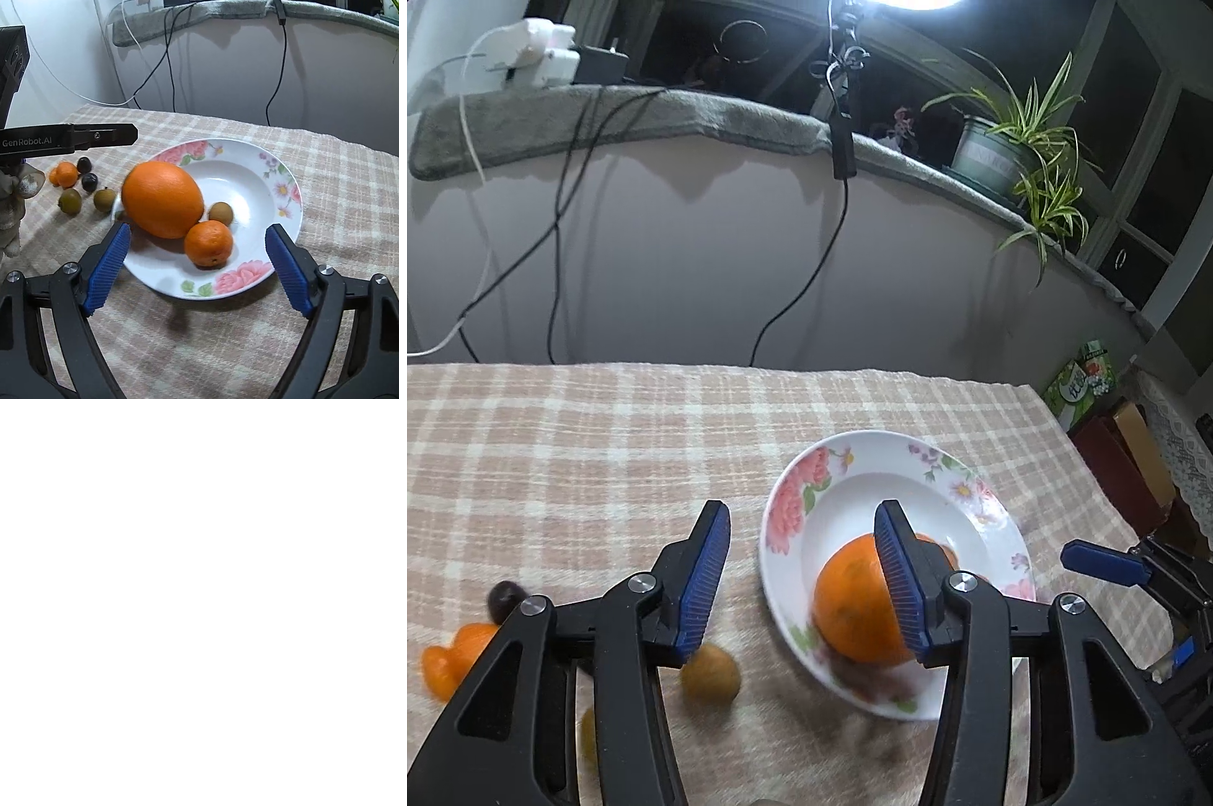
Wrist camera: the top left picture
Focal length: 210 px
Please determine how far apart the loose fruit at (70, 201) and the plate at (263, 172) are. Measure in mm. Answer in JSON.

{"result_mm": 229}

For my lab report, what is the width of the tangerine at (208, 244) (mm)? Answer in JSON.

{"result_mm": 38}

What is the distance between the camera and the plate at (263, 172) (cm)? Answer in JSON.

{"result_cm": 21.5}

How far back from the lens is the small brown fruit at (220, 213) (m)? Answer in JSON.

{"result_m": 0.186}

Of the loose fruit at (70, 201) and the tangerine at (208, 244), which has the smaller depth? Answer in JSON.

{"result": "tangerine"}

